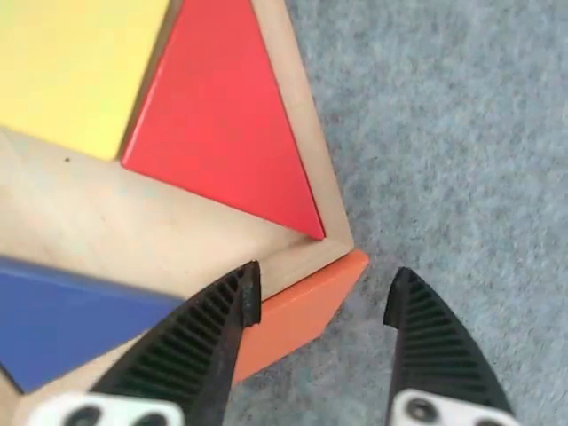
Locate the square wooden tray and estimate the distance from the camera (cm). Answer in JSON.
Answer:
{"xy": [301, 114], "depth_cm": 14.3}

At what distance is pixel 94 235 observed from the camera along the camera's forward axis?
0.417ft

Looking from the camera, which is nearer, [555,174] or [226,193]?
[226,193]

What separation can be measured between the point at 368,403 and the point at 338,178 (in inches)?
4.44

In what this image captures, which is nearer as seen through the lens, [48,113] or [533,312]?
[48,113]

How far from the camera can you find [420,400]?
7.5 cm

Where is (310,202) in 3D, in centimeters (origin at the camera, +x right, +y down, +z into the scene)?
(1.1, -0.2, 15.0)

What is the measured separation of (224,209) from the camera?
0.145m

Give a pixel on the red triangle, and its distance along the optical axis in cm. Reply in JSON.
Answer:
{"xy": [226, 134], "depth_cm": 13.1}

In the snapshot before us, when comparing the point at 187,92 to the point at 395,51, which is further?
the point at 395,51

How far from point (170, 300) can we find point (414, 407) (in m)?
0.092

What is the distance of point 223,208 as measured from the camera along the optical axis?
0.144 metres

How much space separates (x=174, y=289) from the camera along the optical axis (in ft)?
0.468

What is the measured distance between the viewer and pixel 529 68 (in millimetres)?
192

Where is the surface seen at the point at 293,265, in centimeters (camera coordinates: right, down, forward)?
(0.5, 2.2, 15.6)

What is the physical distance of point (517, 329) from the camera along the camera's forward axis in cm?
23.5

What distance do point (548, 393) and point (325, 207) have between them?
235mm

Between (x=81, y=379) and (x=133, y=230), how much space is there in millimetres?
49

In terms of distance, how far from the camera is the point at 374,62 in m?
0.155

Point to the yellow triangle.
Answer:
[80,61]
